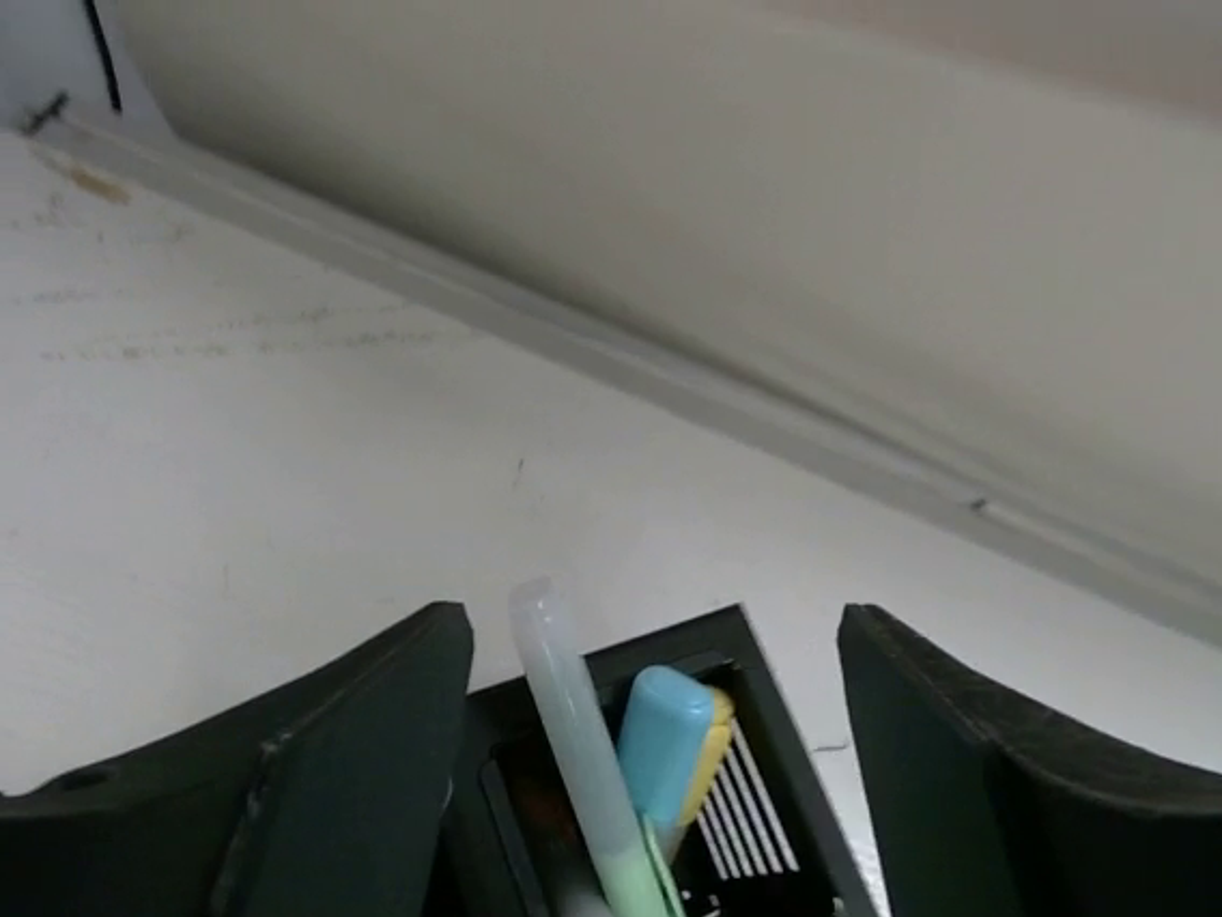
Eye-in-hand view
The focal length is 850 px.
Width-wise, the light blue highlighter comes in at 2.2 cm.
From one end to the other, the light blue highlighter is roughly 3.9 cm.
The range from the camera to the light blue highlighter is 22.5 cm.
